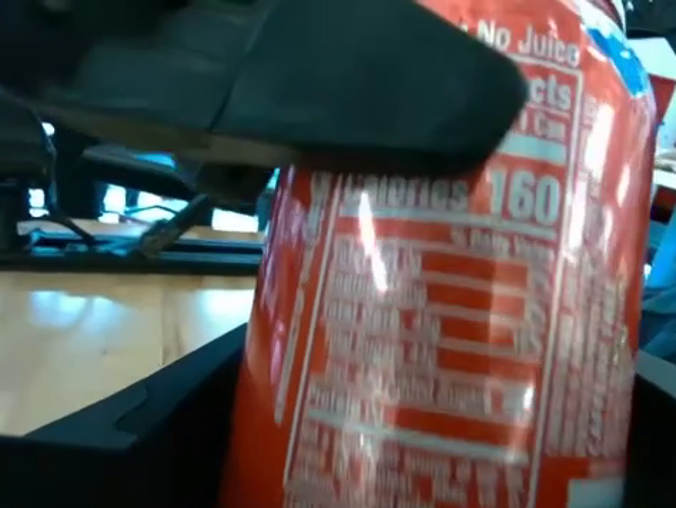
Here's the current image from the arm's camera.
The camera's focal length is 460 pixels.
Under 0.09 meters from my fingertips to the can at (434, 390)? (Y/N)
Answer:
Y
